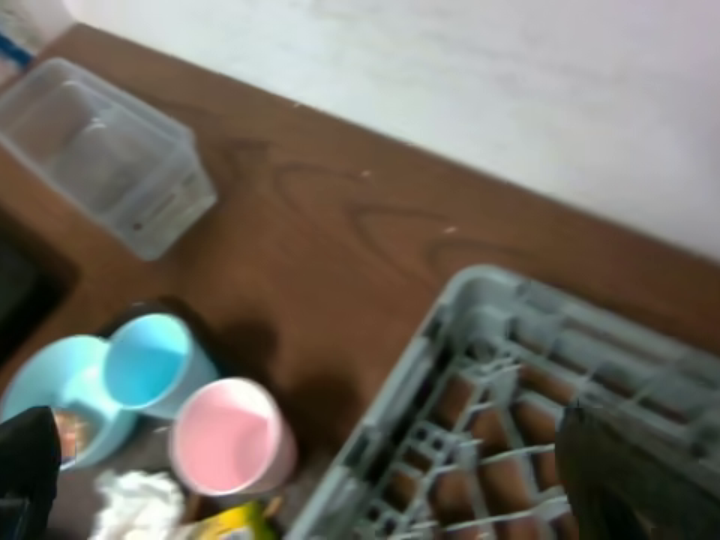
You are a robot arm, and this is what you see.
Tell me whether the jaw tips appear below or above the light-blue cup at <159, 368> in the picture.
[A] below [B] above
[A]
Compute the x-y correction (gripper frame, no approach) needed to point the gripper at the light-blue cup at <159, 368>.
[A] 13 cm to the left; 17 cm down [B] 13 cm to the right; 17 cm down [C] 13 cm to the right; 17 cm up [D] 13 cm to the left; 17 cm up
[A]
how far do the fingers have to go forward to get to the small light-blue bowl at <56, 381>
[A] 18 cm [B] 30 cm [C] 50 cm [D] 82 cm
[B]
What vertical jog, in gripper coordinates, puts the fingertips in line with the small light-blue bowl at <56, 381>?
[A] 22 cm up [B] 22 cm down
[B]
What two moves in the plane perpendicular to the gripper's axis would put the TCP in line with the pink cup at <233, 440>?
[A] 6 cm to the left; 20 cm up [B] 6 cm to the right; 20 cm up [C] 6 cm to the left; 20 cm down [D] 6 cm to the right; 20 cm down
[C]
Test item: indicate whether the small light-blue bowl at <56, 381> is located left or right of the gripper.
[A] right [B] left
[B]
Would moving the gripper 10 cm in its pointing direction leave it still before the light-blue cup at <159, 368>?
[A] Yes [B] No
[A]
